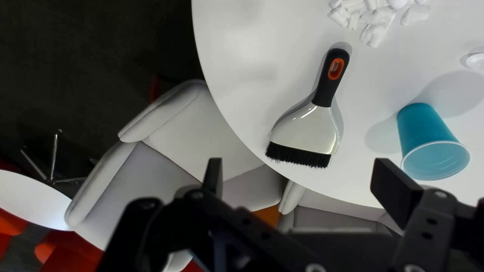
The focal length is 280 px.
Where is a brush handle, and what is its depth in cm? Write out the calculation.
Location: (337, 61)
Endpoints: (321, 106), (341, 49)
Size in pixels = √((341 - 321)² + (106 - 49)²) = 60 px
True size ≈ 10.2 cm
Distance = focal length × true size / size in pixels = 280 × 10.2 / 60 = 47.6 cm
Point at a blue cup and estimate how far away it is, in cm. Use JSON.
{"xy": [436, 155], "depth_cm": 44.8}
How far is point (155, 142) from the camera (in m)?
1.177
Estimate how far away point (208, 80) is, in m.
0.535
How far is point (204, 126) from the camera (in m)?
1.052
